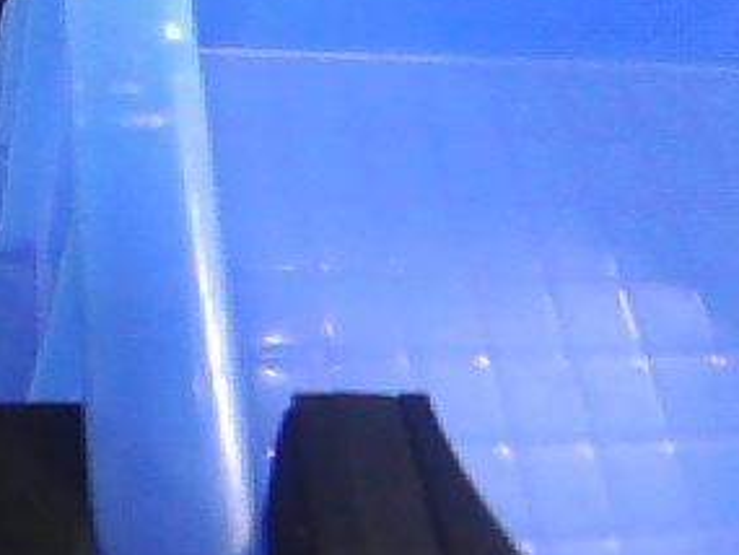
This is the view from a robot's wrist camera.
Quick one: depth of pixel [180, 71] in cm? 12.0
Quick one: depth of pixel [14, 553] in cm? 8.8
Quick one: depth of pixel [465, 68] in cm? 36.8
